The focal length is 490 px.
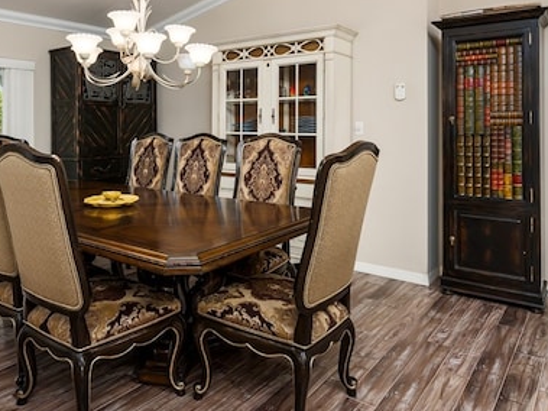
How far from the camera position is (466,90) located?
374 cm

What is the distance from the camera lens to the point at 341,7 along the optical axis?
428 cm

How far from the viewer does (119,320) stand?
195 cm

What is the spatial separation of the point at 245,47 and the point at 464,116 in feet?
6.30

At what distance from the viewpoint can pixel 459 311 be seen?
3598 millimetres

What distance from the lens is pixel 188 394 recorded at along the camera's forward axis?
7.58 feet

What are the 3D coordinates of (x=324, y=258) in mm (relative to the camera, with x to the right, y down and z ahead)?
(188, 203, 1988)

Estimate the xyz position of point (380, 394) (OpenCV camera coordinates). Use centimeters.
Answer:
(48, 87, 245)

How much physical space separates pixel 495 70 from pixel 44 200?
3234 millimetres

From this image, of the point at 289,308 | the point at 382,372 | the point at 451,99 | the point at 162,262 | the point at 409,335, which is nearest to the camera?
the point at 162,262

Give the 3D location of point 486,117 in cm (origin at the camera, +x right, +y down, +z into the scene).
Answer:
(150, -64, 372)

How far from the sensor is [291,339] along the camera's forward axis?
6.57ft

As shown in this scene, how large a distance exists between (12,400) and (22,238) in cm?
83

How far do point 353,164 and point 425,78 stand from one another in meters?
2.32

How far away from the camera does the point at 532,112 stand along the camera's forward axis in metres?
3.54

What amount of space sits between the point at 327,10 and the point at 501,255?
2429 mm

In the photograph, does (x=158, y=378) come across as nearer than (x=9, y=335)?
Yes

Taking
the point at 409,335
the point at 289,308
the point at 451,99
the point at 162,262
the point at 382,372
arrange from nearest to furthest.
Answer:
the point at 162,262 < the point at 289,308 < the point at 382,372 < the point at 409,335 < the point at 451,99

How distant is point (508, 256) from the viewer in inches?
148

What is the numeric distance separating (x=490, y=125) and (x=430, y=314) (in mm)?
1411

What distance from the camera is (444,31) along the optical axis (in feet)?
12.2

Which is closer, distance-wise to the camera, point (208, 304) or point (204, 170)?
point (208, 304)

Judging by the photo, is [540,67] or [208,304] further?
[540,67]
